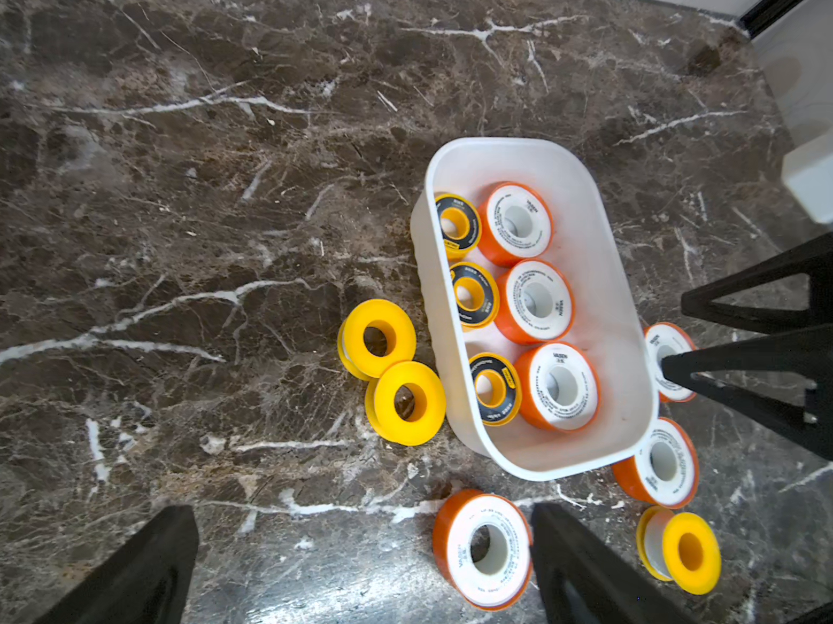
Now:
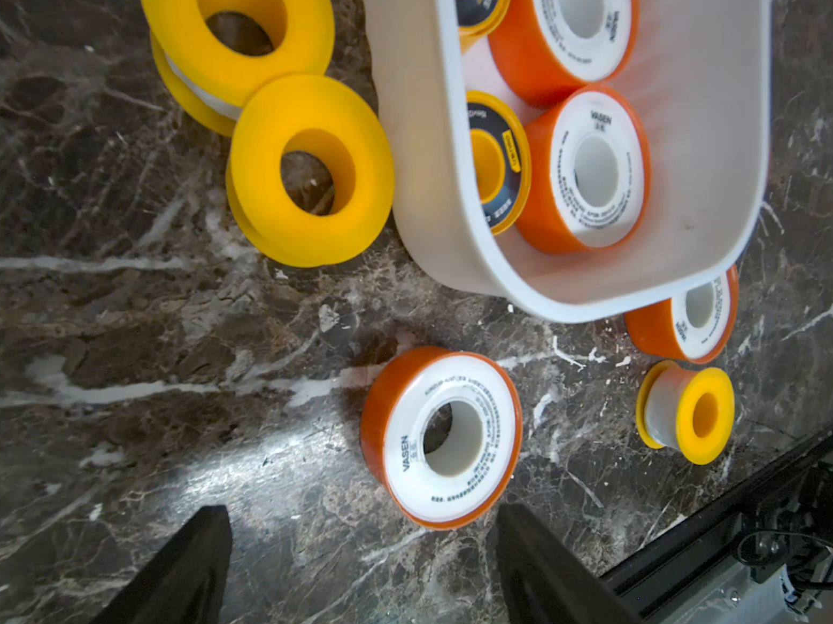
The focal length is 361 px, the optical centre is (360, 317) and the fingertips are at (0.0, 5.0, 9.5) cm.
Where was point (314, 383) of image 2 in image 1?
[405, 509]
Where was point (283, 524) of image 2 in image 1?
[388, 599]
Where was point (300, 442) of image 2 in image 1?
[398, 545]
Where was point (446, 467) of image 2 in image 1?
[486, 569]
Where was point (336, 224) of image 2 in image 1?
[417, 425]
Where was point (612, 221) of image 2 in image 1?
[578, 413]
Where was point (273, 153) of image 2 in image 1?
[391, 396]
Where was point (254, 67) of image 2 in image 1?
[383, 361]
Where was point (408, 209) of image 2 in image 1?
[452, 413]
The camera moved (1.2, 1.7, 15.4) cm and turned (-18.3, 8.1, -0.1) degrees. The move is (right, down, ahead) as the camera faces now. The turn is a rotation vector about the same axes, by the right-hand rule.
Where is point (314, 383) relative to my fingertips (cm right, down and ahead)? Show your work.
Match in image 1: (405, 509)
Lens distortion: small
Without the rotation = (405, 509) rotated by (18.3, -8.1, 0.1) degrees = (351, 378)
Disparity in x = 351 - 314 = 37 px
Pixels from centre = 351 - 360 = -9 px
Depth = (focal length * move right - pixels from centre * move ahead) / disparity = (361 * 1.2 - (-9) * 15.4) / 37 = (433.2 - (-138.6)) / 37 = 571.8 / 37 = 15.5 cm
Right of the camera = (x - centre x) * depth / focal length = (314 - 360) * 15.5 / 361 = -2.0 cm
Down from the camera = (y - centre y) * depth / focal length = (383 - 317) * 15.5 / 361 = 2.8 cm
From the fingertips = (right, down, depth) - fingertips = (-2.0, 2.8, 15.5) - (0.0, 5.0, 9.5) = (-2.0, -2.2, 6.0) cm
Between the fingers? no
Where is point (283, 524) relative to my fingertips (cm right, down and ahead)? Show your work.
Match in image 1: (388, 599)
Lens distortion: small, but non-square pixels can throw off triangulation
Estimated depth ~ 15.3 cm
Right of the camera ~ -3.3 cm
Down from the camera ~ 8.2 cm
From the fingertips = (right, down, depth) - fingertips = (-3.3, 8.2, 15.3) - (0.0, 5.0, 9.5) = (-3.3, 3.2, 5.8) cm
Between the fingers? no
